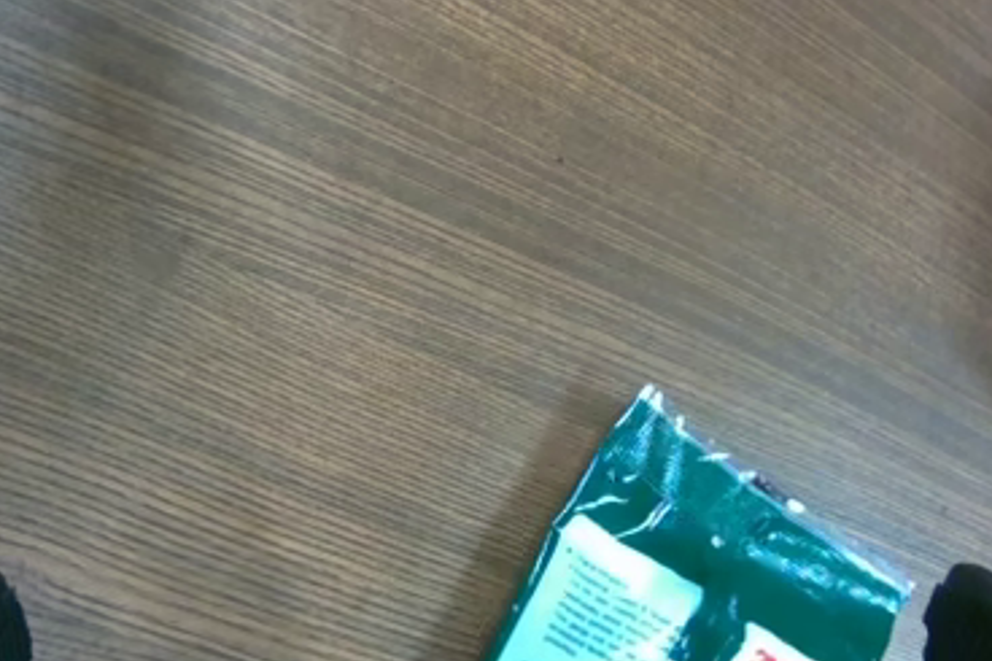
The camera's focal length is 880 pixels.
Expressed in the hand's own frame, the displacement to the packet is 7.0 cm right, 13.9 cm down and 13.5 cm forward.
